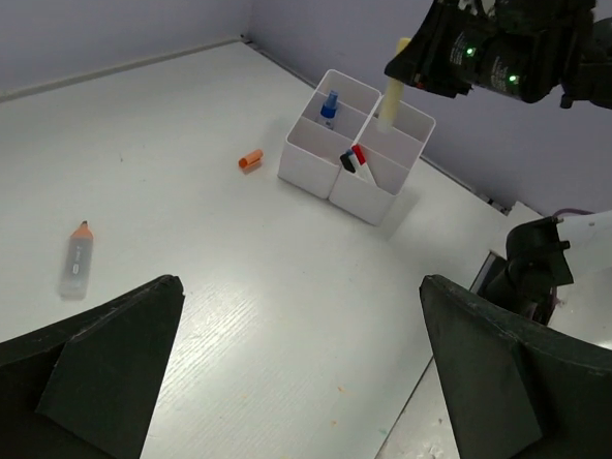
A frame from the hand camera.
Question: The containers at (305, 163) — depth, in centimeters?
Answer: 61.1 cm.

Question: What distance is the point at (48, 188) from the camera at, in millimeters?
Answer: It's roughly 516 mm from the lens.

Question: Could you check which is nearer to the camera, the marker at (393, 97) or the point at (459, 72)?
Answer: Pretty sure it's the point at (459, 72).

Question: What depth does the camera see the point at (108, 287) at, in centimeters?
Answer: 45.0 cm from the camera.

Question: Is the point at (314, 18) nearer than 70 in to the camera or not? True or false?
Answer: True.

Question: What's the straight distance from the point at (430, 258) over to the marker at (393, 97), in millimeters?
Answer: Close to 249 mm.

